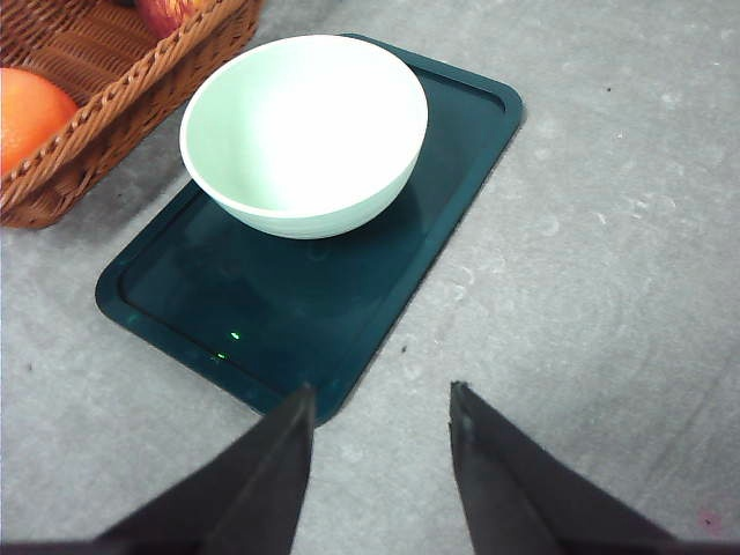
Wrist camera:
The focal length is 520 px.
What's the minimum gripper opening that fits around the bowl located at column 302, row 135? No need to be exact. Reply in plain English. My estimate is 0.13 meters.
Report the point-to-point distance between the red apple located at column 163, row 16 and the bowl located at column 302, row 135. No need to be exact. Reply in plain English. About 0.13 meters.
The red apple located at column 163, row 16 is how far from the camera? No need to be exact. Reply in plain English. I'd estimate 0.36 meters.
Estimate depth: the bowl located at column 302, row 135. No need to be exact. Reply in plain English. About 0.34 meters from the camera.
